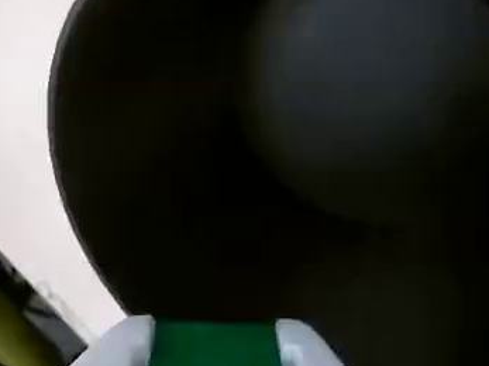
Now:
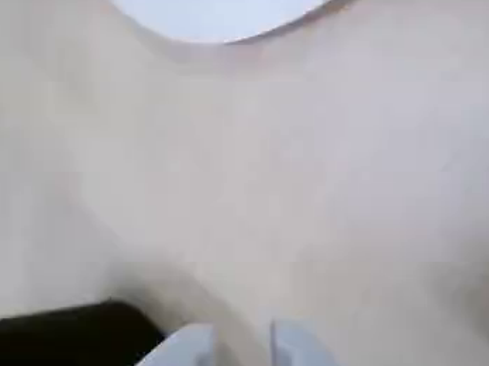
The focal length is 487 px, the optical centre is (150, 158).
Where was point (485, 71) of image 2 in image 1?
out of view
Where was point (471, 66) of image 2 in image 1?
out of view
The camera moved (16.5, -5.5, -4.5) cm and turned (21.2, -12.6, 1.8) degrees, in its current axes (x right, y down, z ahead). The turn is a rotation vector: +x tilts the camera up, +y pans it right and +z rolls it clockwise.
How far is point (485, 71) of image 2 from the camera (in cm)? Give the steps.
Same point in image 1: out of view, so can't triangulate
Estimated depth ≈ 11.1 cm
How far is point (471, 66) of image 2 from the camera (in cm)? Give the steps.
Same point in image 1: out of view, so can't triangulate
Estimated depth ≈ 11.3 cm
